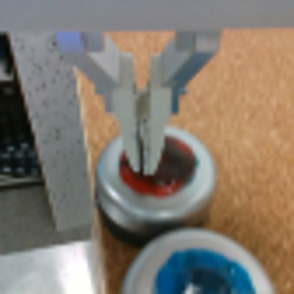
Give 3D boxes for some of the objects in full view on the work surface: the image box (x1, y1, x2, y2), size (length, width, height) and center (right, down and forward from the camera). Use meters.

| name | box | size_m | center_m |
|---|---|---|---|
| silver metal container | [98, 126, 217, 238] | [0.065, 0.055, 0.039] | [0.005, 0.026, 0.212] |

